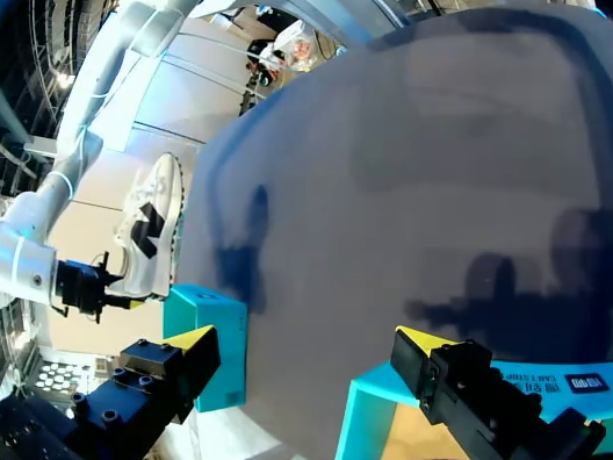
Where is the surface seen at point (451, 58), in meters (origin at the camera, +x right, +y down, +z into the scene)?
(0.260, -0.313, 0.305)

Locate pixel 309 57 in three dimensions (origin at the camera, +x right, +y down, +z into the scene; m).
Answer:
(0.027, -1.608, 1.879)

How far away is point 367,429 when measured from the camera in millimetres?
219

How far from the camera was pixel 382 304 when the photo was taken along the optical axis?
34.6 cm

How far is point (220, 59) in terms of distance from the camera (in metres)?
2.23

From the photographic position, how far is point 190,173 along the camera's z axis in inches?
86.62

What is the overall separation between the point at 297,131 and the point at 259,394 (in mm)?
660

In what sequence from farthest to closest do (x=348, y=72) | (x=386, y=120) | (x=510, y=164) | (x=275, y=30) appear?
(x=275, y=30)
(x=348, y=72)
(x=386, y=120)
(x=510, y=164)

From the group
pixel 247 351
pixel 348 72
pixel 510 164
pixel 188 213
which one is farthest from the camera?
pixel 188 213

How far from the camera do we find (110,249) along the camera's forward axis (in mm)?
1756

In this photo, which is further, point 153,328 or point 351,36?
point 153,328

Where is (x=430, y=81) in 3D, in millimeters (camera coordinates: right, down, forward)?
(218, -264, 336)

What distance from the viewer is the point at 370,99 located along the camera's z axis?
425 mm

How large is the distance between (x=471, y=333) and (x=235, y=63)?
3.20m

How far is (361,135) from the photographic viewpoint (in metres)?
0.43

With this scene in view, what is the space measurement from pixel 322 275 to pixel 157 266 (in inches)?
12.00

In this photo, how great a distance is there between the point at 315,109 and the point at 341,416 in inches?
25.56

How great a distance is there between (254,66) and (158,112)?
1.21 m

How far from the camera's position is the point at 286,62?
7.132 ft

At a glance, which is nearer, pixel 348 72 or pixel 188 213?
pixel 348 72

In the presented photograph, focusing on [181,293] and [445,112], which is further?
[181,293]

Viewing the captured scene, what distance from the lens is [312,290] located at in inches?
17.63

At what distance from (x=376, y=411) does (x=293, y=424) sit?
0.29 m
